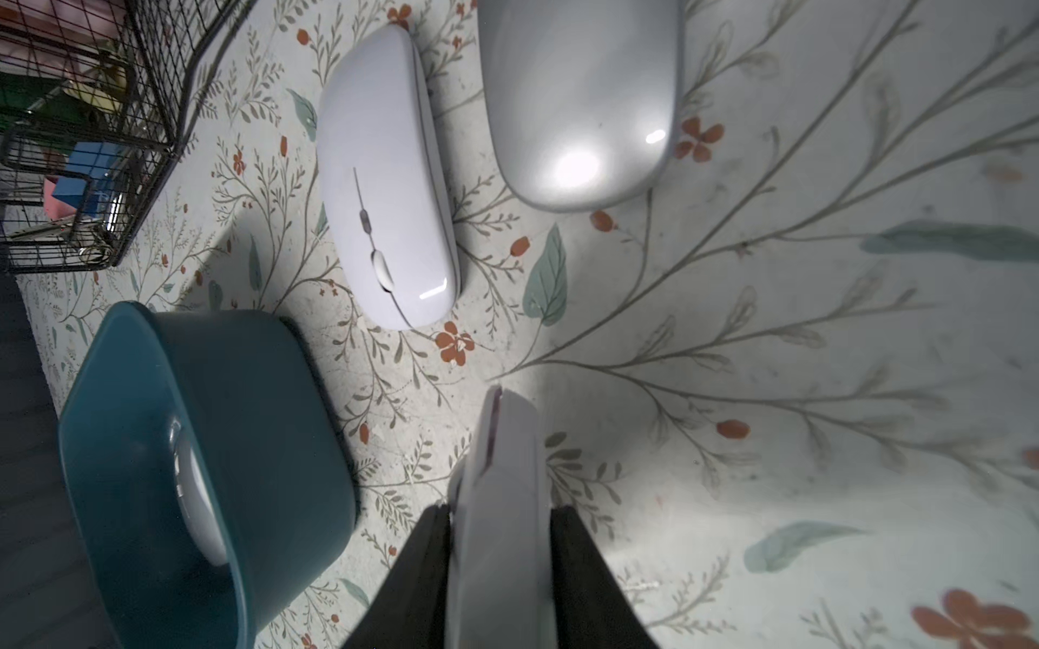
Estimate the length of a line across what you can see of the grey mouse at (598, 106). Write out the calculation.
Actual size: about 5.5 cm
Edge pixels: (486, 106), (676, 106)
Size in the image = 676 - 486 = 190 px
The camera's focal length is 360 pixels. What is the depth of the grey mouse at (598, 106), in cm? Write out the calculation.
Distance from the camera = focal length * actual size / size in the image = 360 * 5.5 / 190 = 10.4 cm
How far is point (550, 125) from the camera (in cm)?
10.5
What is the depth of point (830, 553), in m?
0.103
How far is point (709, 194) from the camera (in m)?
0.105
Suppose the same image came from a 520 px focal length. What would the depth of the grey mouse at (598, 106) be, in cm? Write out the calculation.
Distance from the camera = focal length * actual size / size in the image = 520 * 5.5 / 190 = 15.1 cm
